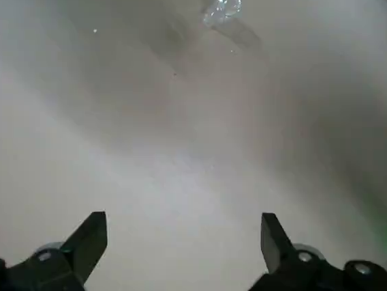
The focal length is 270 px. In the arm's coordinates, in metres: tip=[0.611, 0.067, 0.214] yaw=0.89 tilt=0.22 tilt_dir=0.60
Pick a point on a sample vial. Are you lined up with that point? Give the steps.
Sample vial: at (222, 9)
Spot straight below the gripper: (163, 139)
Gap right in the image ~ 0.083 m
Gap up in the image ~ 0.170 m
Image right, in the arm's axes = (cos(yaw), sin(yaw)) = (cos(0.89), sin(0.89)) = (0.629, 0.777)
Image up, in the arm's axes = (-sin(yaw), cos(yaw)) = (-0.777, 0.629)
Move = gap right * image right + gap up * image up = 0.083 * (0.629, 0.777) + 0.170 * (-0.777, 0.629) = (-0.080, 0.171) m
Target = tip + move = (0.611, 0.067) + (-0.080, 0.171) = (0.531, 0.238) m
Distance to move = sqrt((-0.080)**2 + 0.171**2) = 0.189 m
Lined up (within 0.02 m)? 0.189 >= 0.02, so no
